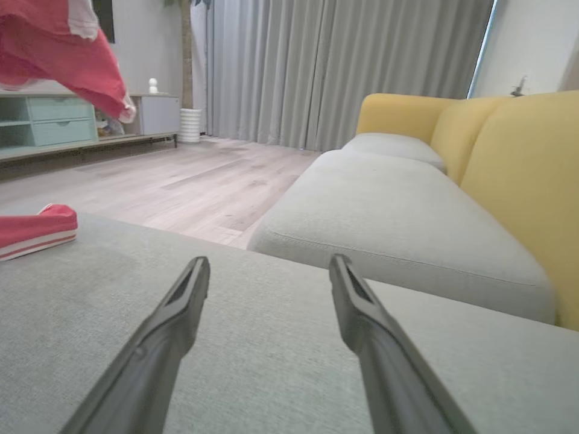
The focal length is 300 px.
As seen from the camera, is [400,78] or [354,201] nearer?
[354,201]

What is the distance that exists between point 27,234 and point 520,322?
1.867 feet

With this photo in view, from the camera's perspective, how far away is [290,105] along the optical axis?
3.61 meters

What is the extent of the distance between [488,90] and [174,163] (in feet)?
8.32

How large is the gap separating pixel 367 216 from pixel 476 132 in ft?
3.59

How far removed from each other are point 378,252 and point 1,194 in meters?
1.90

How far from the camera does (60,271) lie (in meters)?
0.29

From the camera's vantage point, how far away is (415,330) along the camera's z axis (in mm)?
283

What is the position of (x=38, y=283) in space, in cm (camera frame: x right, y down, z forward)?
(-25.3, 6.6, 27.2)

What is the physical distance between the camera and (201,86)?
3746 mm

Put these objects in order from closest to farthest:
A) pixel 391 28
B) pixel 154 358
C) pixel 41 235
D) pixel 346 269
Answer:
pixel 154 358
pixel 346 269
pixel 41 235
pixel 391 28

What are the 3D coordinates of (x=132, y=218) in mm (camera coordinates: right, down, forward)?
(-729, 6, 1333)

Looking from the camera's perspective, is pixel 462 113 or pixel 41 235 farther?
pixel 462 113

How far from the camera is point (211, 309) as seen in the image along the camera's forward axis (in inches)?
10.45

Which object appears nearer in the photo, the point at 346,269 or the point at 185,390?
the point at 346,269

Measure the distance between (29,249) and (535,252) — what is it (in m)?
0.90

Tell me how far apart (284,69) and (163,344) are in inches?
151.14

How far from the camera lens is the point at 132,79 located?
2663 millimetres

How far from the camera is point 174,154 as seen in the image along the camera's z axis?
268.6 cm

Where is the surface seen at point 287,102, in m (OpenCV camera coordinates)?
(-0.026, -1.342, 3.607)

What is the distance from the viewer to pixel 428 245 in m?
0.56

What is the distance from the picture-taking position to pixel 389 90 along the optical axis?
10.791ft

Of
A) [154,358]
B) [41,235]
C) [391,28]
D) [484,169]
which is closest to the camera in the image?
[154,358]
